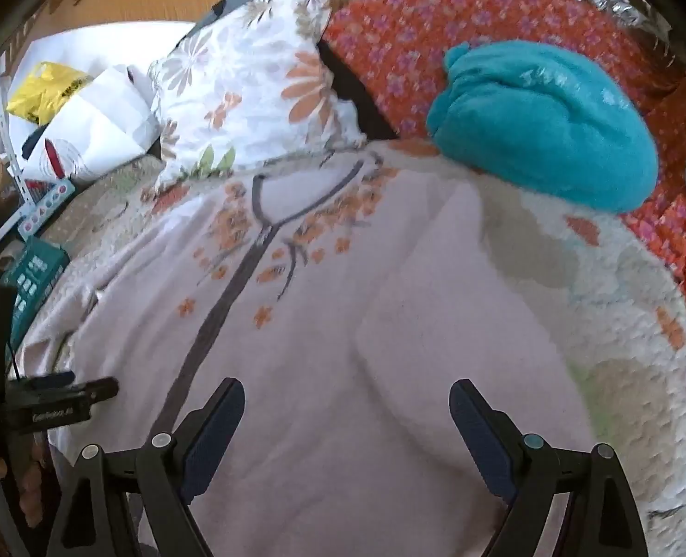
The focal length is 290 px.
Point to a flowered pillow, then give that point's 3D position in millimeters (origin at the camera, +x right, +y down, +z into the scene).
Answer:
(250, 90), at (-162, -335, 403)

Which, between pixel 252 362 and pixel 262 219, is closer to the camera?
pixel 252 362

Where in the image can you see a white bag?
(88, 123)

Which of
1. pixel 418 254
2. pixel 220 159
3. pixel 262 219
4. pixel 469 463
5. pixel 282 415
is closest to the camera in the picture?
pixel 469 463

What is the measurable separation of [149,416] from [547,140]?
1.620ft

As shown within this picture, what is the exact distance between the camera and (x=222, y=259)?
0.287 m

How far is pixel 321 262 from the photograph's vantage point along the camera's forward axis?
0.261m

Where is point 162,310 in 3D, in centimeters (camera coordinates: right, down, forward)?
(-18.2, 2.9, 24.4)

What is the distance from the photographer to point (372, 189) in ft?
1.125

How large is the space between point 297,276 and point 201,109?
1.481ft

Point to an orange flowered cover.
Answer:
[444, 30]

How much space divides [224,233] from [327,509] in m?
0.308

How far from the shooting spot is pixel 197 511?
0.113 m

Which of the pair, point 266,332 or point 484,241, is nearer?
point 266,332

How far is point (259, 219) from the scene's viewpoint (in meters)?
0.333

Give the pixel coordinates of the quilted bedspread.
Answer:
[628,354]

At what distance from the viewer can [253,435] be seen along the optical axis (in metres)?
0.152

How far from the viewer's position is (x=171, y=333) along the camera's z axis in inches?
8.70

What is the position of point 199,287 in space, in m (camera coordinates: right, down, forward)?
(-0.144, 0.007, 0.260)

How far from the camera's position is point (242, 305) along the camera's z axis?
0.765 feet

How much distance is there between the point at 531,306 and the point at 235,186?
1.423 feet
